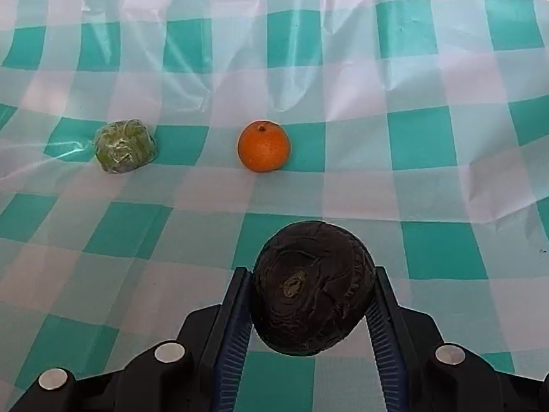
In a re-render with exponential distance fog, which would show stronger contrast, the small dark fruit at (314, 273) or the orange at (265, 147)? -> the small dark fruit
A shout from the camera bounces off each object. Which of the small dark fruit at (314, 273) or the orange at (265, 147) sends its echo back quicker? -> the small dark fruit
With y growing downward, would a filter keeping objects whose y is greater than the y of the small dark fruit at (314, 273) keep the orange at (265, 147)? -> no
